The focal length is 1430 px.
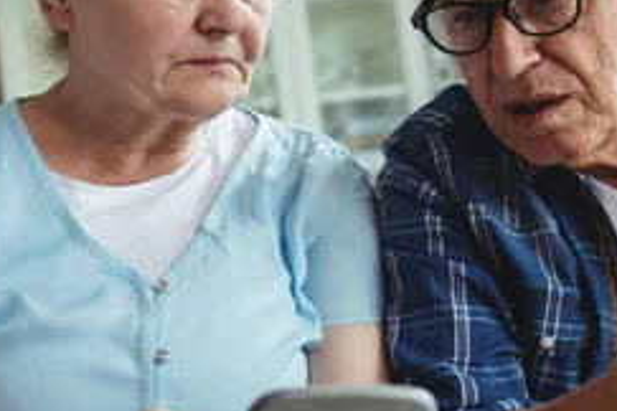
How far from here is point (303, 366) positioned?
1434 mm

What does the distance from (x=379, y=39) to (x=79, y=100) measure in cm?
348

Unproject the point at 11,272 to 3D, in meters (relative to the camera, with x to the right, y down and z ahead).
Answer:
(-0.29, 0.06, 1.40)

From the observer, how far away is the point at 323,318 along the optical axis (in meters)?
1.43

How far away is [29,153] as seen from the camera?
58.6 inches

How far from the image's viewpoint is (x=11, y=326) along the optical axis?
137 cm

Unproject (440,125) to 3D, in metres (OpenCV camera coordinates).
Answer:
(0.14, -0.08, 1.50)

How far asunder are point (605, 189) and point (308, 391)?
63 centimetres

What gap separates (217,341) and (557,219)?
361 millimetres

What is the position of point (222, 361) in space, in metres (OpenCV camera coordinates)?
(-0.08, 0.15, 1.38)

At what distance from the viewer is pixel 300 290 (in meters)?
1.45

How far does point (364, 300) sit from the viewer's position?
143 centimetres

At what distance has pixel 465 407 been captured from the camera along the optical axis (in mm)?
1277

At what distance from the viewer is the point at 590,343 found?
1.38 metres

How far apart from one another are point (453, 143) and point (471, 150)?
20 mm

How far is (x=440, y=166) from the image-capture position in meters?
1.45

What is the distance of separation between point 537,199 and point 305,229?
0.78 feet

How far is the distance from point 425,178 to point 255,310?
220mm
